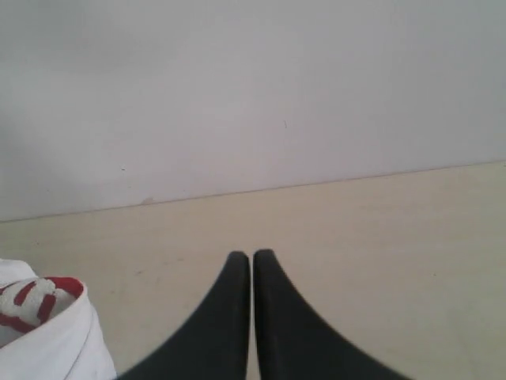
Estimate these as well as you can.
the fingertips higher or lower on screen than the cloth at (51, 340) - higher
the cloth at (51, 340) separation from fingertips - 27 centimetres
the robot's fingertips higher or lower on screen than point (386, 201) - lower
